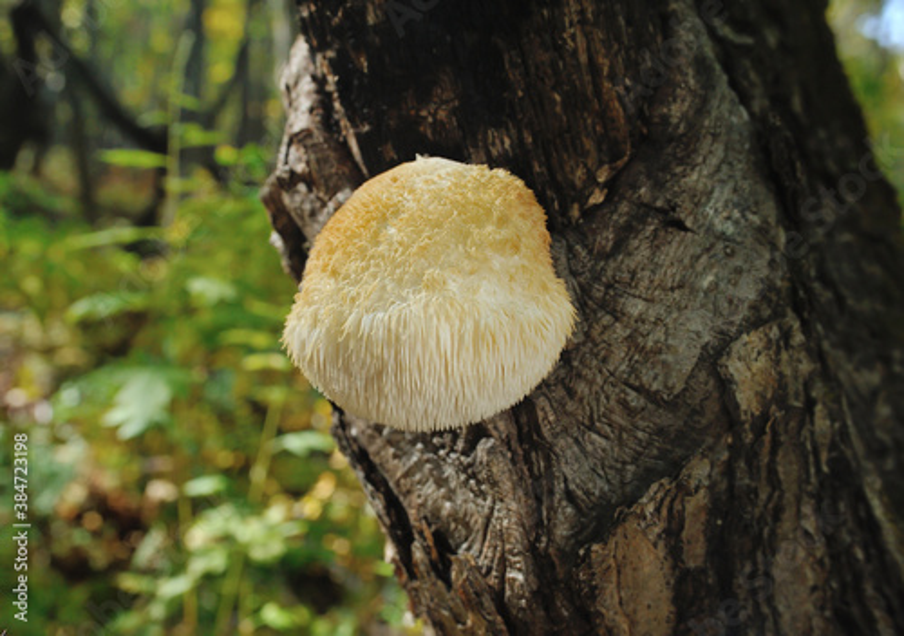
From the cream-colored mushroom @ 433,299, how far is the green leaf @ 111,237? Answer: 565 millimetres
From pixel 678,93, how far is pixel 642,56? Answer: 31 millimetres
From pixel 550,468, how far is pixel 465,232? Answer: 149 millimetres
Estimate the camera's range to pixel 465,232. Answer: 306 millimetres
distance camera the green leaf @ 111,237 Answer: 692 millimetres
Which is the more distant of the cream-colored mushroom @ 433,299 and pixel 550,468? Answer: pixel 550,468
